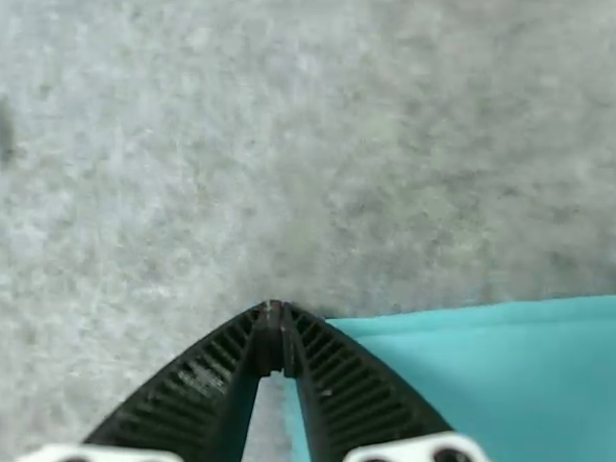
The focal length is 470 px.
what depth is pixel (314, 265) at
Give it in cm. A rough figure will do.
Depth: 12 cm.
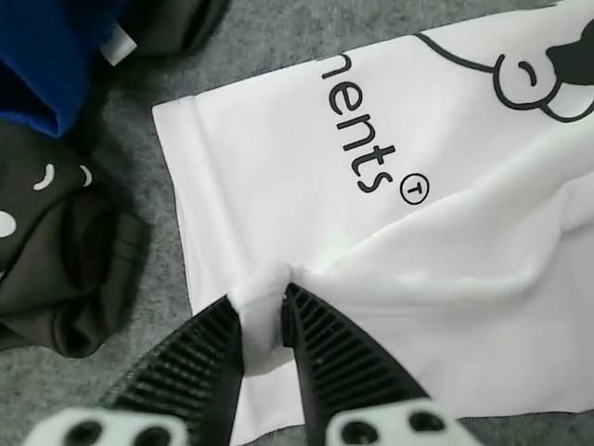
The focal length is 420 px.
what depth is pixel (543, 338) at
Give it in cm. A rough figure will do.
Depth: 16 cm.
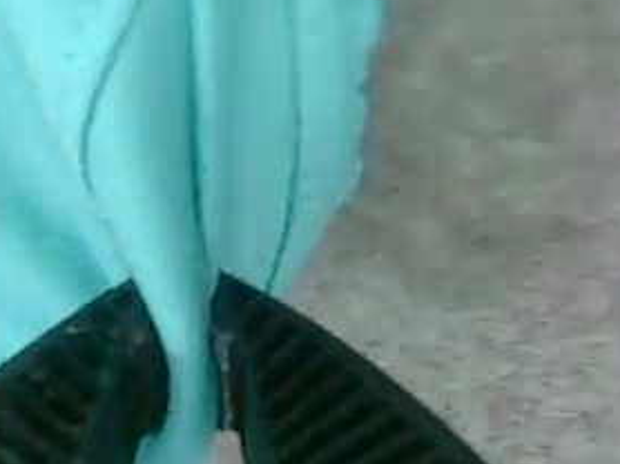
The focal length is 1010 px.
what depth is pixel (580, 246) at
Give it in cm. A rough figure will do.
Depth: 20 cm.
